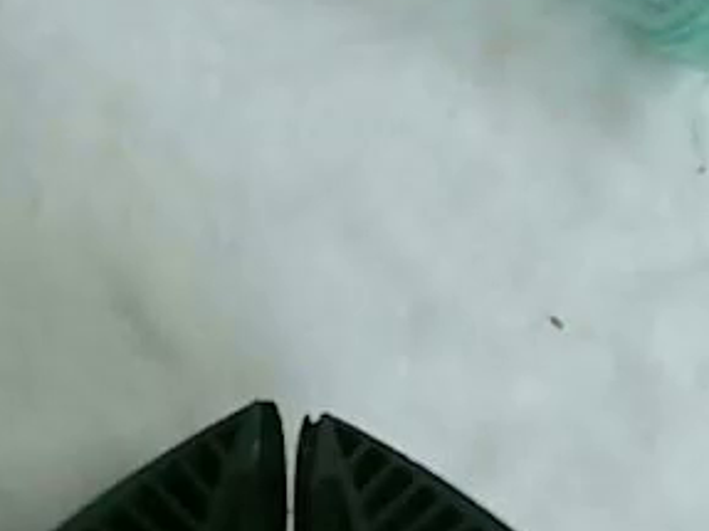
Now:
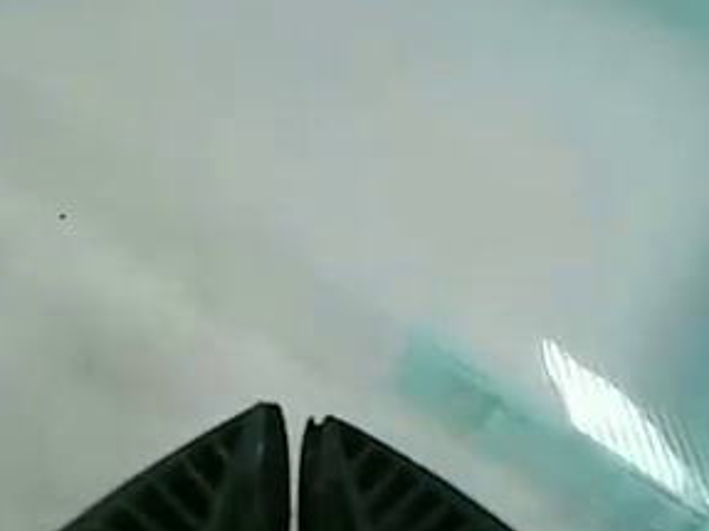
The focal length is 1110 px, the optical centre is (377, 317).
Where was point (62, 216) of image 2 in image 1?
out of view
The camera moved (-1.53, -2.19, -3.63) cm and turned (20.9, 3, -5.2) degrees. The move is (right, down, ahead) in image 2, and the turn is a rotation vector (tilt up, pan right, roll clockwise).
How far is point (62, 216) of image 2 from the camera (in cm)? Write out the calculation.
In image 1: out of view, so can't triangulate
Estimated depth: about 21.1 cm
